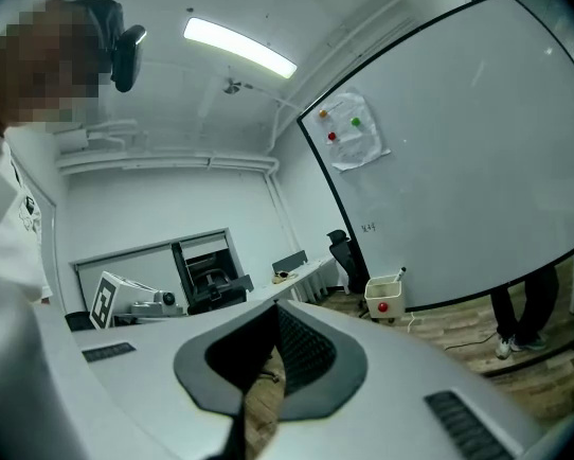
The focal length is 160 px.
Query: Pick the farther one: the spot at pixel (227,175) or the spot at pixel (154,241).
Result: the spot at pixel (227,175)
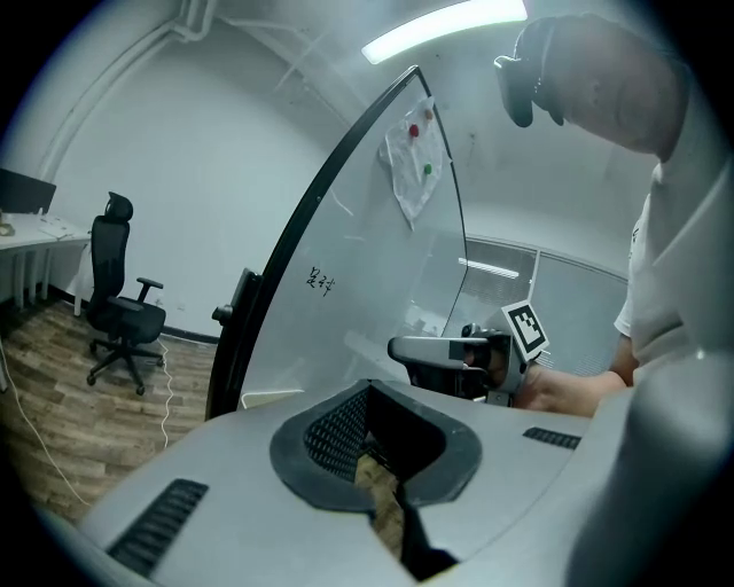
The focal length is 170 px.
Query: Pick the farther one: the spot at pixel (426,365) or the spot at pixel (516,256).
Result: the spot at pixel (516,256)
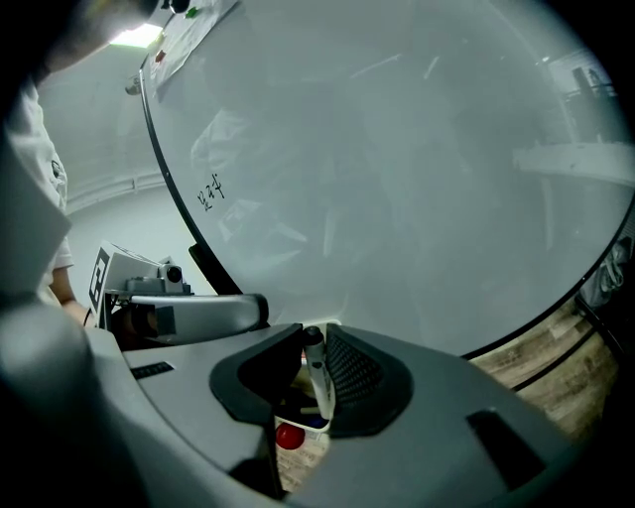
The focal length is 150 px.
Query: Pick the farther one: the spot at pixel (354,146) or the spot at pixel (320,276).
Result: the spot at pixel (320,276)
